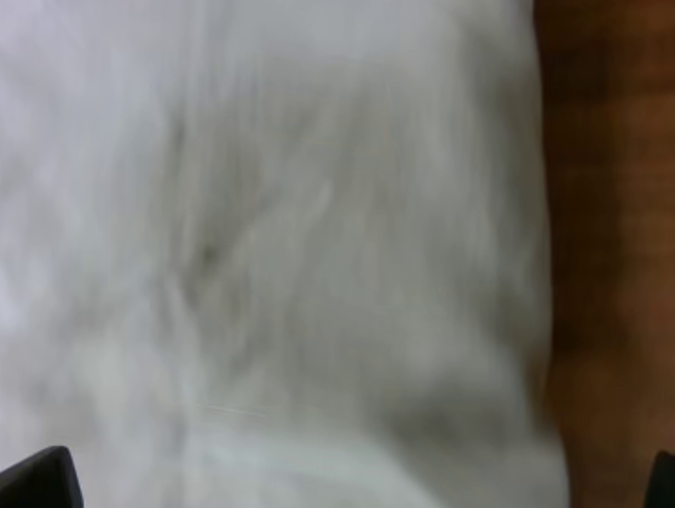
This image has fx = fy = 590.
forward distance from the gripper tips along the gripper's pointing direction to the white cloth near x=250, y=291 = 5.3 cm
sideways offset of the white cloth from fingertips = 3.0 cm to the left
